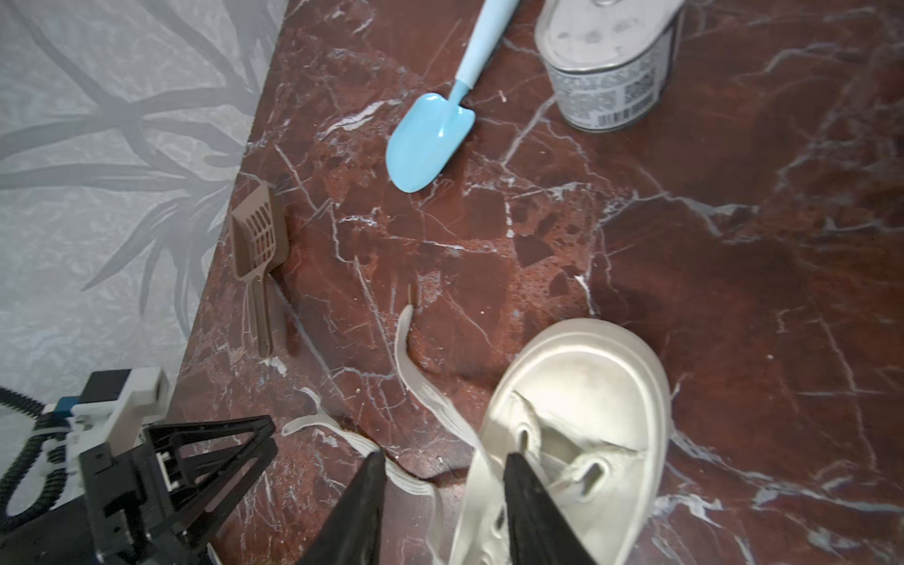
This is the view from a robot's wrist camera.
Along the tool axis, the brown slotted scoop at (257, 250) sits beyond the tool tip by 31.3cm.
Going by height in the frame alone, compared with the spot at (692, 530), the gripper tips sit higher.
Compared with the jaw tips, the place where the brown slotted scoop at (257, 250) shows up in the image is higher.
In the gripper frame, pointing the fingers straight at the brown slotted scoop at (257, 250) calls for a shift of 22.3cm left and 5.5cm down.
